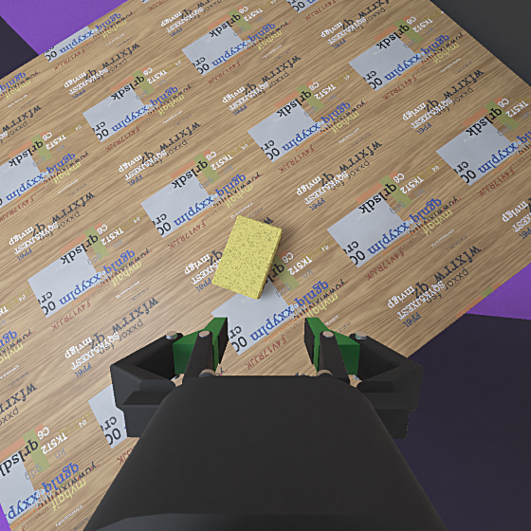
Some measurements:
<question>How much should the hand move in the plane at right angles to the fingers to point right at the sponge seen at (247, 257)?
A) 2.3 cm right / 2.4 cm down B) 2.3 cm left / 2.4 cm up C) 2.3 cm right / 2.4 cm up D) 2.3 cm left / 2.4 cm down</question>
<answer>B</answer>
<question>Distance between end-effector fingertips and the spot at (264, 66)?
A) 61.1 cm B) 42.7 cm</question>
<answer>B</answer>
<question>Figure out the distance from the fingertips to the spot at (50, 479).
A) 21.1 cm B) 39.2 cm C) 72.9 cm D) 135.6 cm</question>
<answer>B</answer>
